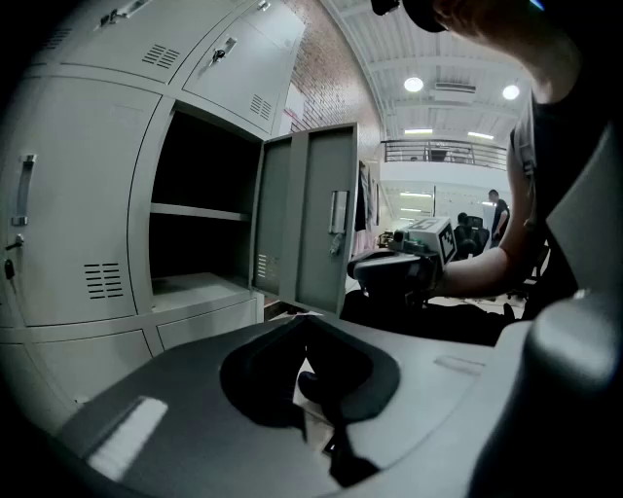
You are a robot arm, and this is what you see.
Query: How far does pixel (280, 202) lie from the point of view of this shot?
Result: 36.9 centimeters
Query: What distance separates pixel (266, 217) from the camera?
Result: 39.1 centimeters
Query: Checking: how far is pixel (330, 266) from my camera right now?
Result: 32.5 centimeters
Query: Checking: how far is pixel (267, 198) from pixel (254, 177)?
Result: 11.6 centimeters
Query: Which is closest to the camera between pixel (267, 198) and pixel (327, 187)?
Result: pixel (327, 187)
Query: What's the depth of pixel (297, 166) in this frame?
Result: 33.9 centimeters
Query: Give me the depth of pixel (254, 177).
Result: 42.8 centimeters
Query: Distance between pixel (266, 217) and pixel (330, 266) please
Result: 22.2 centimeters
